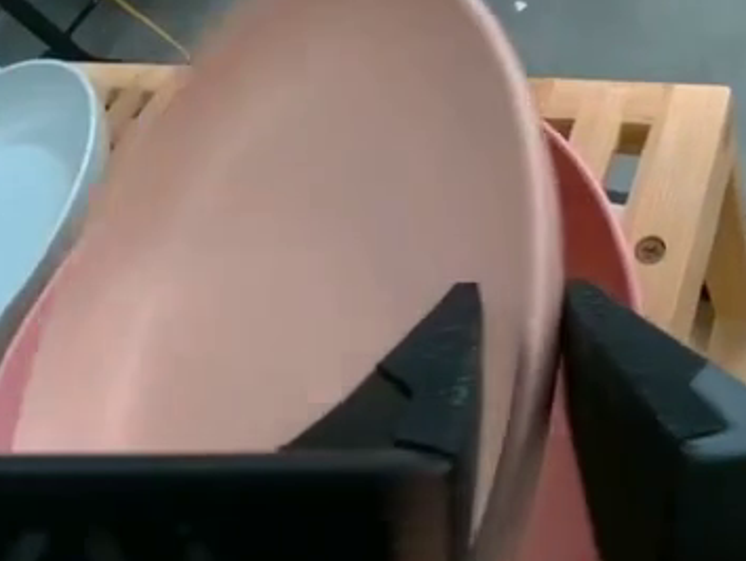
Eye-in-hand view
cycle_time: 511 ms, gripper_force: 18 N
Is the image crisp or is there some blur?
Some blur, mostly motion blur
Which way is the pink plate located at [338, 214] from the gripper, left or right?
left
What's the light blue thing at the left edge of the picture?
A plate or shallow bowl
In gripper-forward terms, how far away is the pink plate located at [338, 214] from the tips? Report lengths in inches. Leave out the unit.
2.6
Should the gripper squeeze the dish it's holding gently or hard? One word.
Gently
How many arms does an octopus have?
An octopus has eight arms.
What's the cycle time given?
The cycle time is 511 ms.
